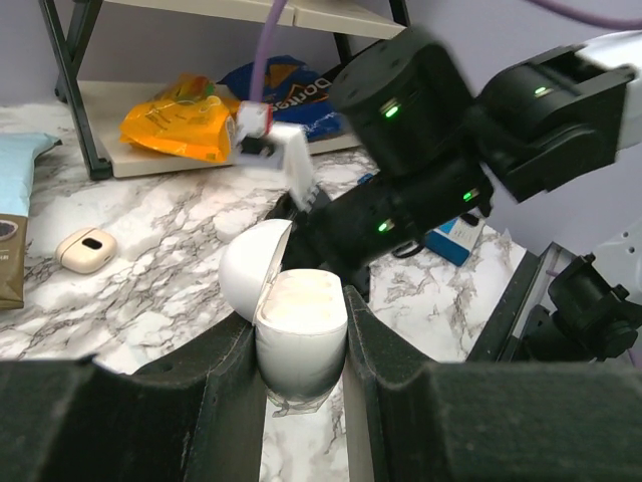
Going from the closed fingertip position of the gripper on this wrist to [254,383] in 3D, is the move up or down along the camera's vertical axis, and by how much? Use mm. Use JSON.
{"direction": "down", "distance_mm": 17}

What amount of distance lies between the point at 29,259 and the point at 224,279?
1.296ft

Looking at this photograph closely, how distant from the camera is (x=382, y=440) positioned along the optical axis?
0.056 meters

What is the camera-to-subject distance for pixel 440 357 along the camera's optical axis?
0.451 m

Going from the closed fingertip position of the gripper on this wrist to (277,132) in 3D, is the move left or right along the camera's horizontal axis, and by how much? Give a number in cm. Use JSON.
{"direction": "left", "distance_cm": 2.6}

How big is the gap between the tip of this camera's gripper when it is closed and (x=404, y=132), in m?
0.125

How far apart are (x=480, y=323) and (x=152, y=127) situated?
0.497 m

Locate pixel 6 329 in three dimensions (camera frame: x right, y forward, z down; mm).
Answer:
(-271, 332, 72)

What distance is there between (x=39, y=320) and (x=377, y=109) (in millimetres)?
342

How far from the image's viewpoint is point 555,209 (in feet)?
2.289

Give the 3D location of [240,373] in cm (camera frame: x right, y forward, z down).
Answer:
(-1.8, 8.5, 2.8)

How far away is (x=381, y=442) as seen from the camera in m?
0.057

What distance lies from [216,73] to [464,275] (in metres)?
0.622

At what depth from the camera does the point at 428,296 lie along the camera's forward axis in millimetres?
525

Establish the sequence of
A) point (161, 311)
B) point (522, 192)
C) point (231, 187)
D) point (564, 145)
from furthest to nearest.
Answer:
point (231, 187) → point (161, 311) → point (522, 192) → point (564, 145)

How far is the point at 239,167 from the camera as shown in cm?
62.3

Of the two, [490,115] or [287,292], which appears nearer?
[287,292]

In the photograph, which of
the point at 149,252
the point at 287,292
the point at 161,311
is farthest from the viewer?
the point at 149,252

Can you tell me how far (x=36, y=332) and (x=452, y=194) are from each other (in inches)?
14.19

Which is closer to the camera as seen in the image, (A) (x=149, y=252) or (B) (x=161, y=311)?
(B) (x=161, y=311)

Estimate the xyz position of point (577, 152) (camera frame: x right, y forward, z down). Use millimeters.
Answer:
(148, 227, -55)

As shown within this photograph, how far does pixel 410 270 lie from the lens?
0.554 metres

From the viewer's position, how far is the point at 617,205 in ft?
2.103

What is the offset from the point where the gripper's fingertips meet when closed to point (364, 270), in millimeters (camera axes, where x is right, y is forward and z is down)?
(37, 150, 0)

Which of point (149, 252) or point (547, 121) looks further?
point (149, 252)

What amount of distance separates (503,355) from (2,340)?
0.517 meters

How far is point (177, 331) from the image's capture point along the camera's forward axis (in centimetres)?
37.8
